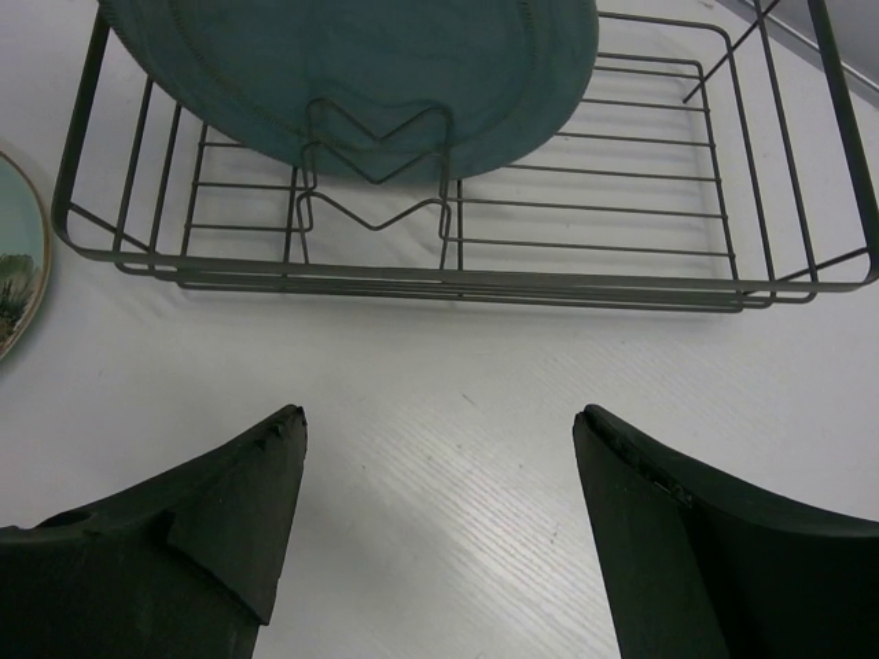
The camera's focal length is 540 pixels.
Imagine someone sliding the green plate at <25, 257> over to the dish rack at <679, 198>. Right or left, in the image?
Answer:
Right
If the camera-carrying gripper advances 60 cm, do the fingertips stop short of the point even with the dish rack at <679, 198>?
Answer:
No
